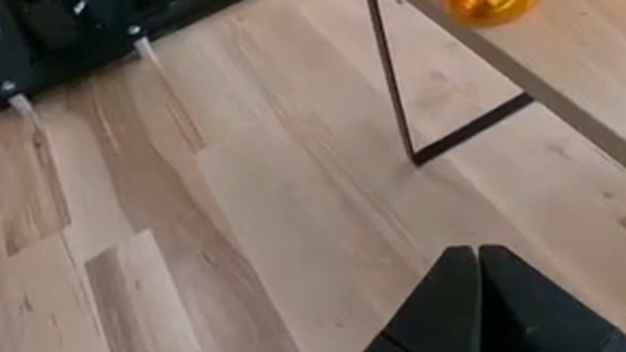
viewer distance to the point at [54, 5] - 587 mm
the point at [481, 69] camera distance - 477 mm
measured depth of the point at [454, 325] - 75 mm
depth to the point at [216, 252] - 425 mm
measured depth of the point at [300, 75] - 529 mm
camera proximity the point at [488, 306] vs the point at [204, 52] - the point at [488, 306]
